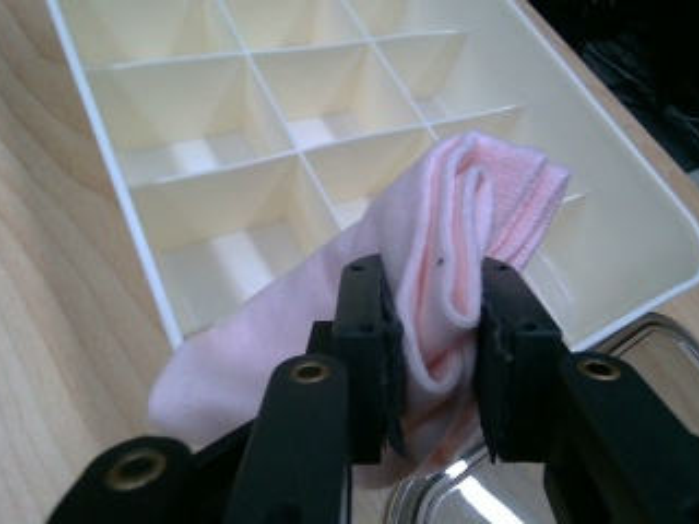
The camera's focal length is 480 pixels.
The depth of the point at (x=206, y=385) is 123mm.
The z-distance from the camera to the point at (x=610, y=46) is 1406mm.
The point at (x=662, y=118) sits 1362mm from the camera.
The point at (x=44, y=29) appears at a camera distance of 257mm.
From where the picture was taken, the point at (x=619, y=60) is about 1390mm away.
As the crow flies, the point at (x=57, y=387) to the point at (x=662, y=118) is 1655mm.
